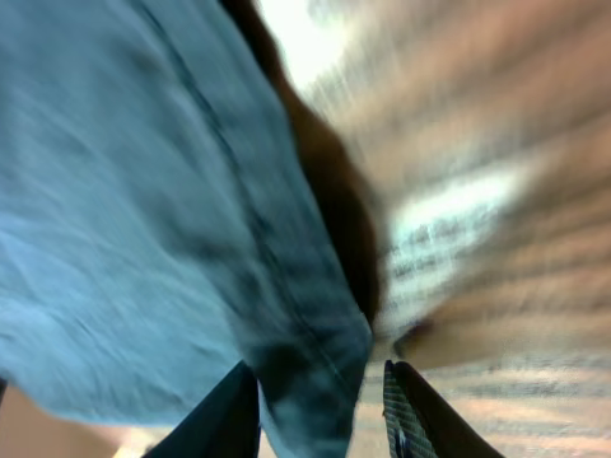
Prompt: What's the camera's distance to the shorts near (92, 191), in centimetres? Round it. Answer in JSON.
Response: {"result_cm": 10}

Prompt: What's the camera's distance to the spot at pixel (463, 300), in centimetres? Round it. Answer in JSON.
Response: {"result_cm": 7}

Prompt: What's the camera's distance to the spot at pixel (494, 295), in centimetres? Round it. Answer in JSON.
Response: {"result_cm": 7}

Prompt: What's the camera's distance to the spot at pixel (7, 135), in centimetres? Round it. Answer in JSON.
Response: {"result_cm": 10}

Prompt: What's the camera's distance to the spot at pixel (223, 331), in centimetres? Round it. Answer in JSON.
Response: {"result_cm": 12}

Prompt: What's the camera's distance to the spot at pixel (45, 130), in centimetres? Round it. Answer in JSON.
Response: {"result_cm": 9}

